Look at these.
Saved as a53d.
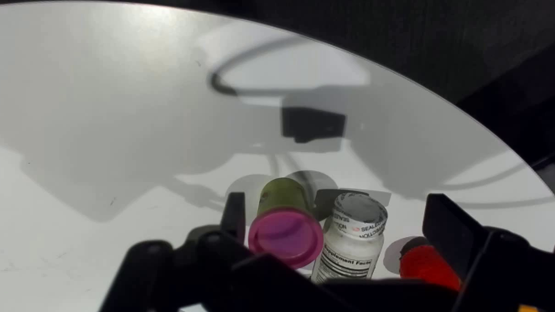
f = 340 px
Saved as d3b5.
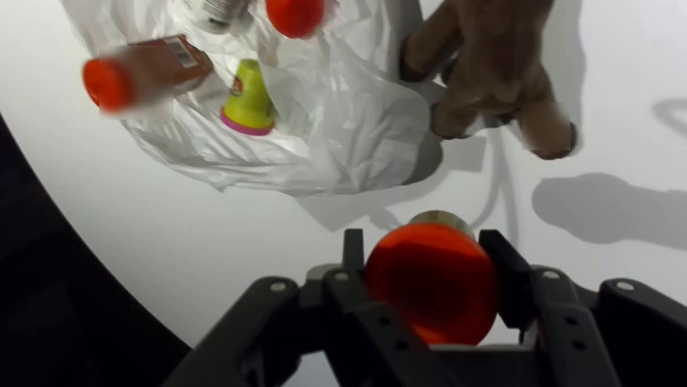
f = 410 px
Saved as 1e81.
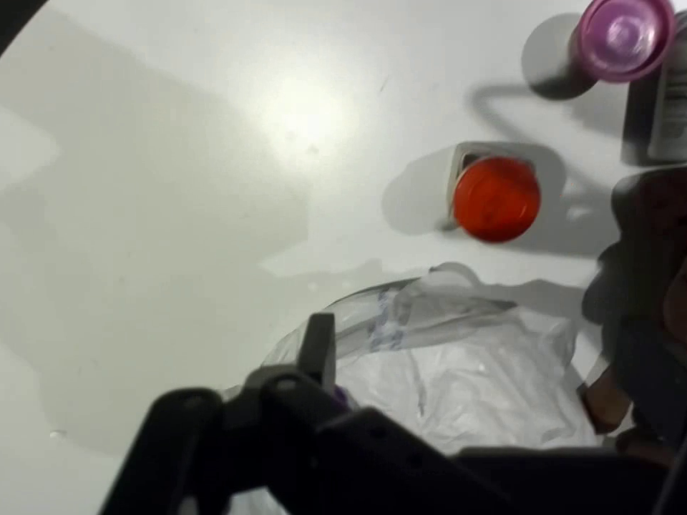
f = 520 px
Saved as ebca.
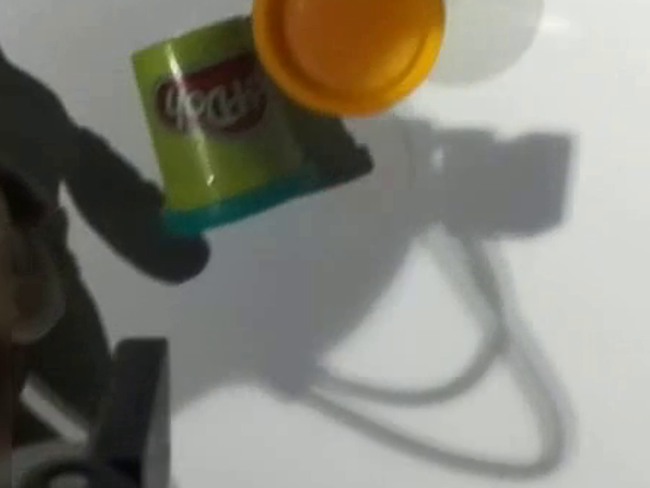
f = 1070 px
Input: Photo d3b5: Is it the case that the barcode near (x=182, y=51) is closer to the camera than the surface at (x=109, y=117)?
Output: Yes
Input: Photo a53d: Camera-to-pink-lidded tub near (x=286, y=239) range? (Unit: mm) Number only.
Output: 230
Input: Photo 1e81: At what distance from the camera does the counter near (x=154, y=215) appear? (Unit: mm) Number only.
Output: 420
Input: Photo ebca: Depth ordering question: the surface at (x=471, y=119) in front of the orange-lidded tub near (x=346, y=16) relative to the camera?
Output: No
